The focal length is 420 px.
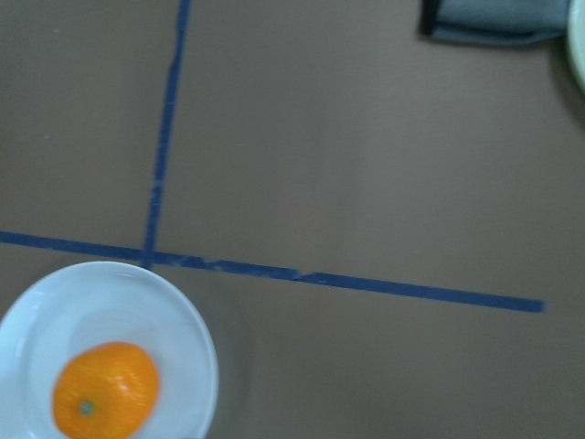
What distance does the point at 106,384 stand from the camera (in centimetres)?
30.5

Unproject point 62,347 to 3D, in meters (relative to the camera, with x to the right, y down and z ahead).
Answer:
(-0.195, 0.110, 0.356)

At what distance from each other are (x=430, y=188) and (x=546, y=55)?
0.14 m

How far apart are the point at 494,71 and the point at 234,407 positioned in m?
0.35

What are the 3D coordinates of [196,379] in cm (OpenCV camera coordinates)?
(-8.0, 13.2, 34.6)

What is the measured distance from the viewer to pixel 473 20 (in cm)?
33.4

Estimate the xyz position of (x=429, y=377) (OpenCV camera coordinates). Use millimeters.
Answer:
(109, 128, 339)

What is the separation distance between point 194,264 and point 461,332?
0.22m

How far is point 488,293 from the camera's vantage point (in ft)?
1.11

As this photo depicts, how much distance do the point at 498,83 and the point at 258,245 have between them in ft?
0.78

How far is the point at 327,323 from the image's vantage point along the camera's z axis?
1.135 feet

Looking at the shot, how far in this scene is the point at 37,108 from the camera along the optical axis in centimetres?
36.9

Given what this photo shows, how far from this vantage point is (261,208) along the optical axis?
0.35 metres

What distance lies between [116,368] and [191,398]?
6.8cm

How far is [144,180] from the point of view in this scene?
36.0 cm

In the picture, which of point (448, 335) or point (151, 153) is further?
point (151, 153)

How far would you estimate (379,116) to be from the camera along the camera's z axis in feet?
1.15

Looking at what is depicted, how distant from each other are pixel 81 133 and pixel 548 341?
42.3 cm

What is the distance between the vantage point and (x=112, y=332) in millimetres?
353
